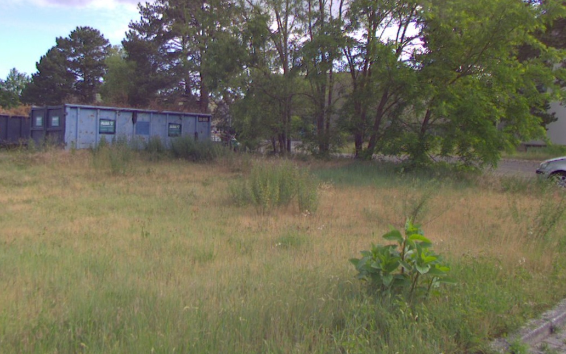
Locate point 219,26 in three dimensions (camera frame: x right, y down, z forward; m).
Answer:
(-2.22, -5.07, 18.65)

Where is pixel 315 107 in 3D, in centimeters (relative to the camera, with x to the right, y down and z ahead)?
(100, -216, 1769)

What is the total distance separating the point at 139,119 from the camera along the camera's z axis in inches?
742

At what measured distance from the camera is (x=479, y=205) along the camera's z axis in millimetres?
11625

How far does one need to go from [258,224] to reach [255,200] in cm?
157

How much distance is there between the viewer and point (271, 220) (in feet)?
28.0

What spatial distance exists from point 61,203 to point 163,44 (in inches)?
1971

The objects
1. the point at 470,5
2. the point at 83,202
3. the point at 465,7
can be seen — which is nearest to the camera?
the point at 83,202

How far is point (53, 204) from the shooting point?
8820mm

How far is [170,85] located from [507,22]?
42189mm

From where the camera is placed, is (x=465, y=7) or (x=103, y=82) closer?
(x=465, y=7)

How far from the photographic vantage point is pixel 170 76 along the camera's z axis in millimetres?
52701

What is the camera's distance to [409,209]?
930cm

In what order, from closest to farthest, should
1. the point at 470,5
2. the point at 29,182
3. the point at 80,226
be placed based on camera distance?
1. the point at 80,226
2. the point at 29,182
3. the point at 470,5

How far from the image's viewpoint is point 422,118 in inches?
729

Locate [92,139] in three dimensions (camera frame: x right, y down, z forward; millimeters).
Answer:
(-6307, -1188, 17418)

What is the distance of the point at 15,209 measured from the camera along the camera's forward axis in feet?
27.4

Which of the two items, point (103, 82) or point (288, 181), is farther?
point (103, 82)

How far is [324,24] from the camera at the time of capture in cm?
1652

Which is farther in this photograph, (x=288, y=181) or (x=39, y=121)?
(x=39, y=121)

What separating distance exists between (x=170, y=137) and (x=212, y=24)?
14.1ft

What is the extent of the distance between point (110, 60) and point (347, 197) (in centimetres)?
6423

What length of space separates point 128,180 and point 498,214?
25.6 feet
